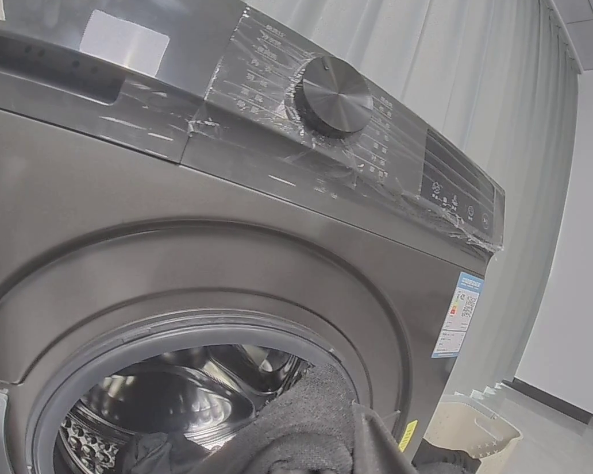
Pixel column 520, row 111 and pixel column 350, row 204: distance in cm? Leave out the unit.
169.9
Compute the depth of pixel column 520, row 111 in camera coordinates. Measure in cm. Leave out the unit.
128.0
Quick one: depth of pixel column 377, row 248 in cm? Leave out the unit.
24.7
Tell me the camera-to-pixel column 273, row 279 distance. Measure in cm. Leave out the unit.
22.5
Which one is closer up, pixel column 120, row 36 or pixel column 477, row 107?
pixel column 120, row 36
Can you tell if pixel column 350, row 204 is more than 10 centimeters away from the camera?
yes
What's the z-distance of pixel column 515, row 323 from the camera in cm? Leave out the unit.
164.0
